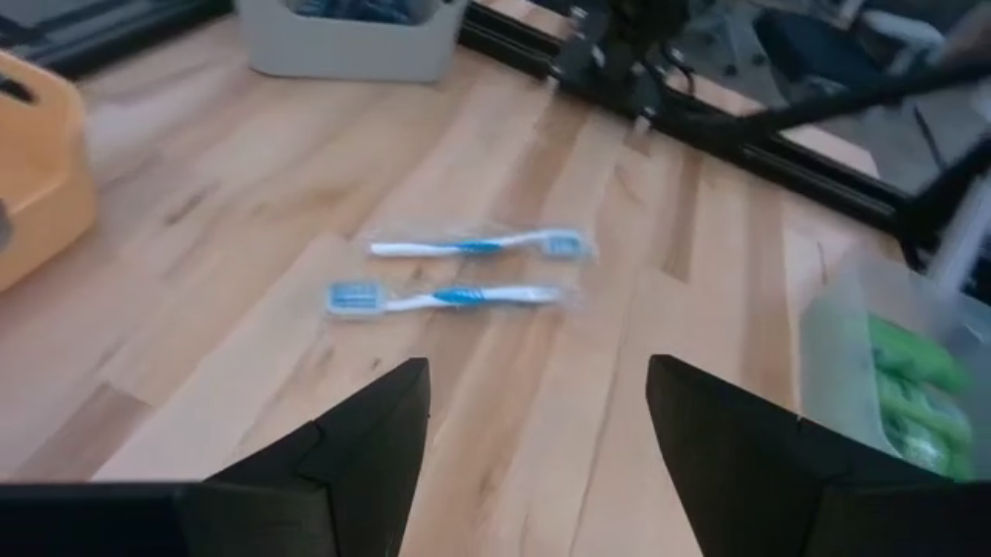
**How big is the sideways gap from the hand to the toothbrush at <356, 299>, and which way?
A) right by 9.6 centimeters
B) left by 9.6 centimeters**
B

